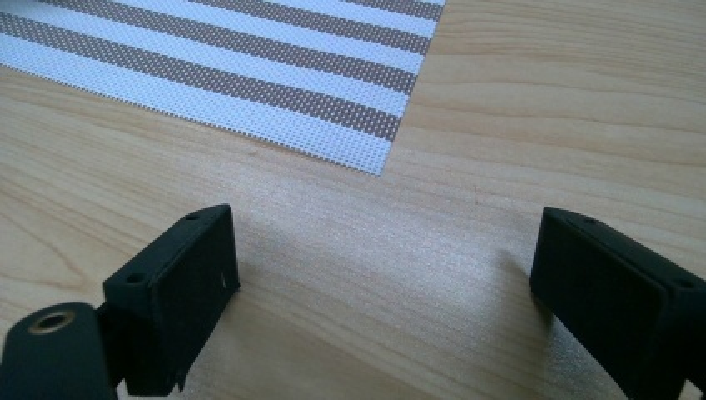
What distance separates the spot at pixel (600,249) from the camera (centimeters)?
6.9cm or so.
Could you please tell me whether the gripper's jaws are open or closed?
The gripper's jaws are open, with a wide gap between them.
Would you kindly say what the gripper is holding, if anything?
Nothing at all
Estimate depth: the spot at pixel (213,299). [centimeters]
It's about 7.7cm away.
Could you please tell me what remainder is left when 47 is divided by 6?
A remainder of 5
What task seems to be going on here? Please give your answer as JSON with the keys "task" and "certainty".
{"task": "unclear; the gripper is over a wooden surface near a striped mat", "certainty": "low"}
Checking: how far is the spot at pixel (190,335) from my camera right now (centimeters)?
Roughly 6.8cm.
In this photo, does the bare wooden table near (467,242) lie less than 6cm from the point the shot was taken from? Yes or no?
No.
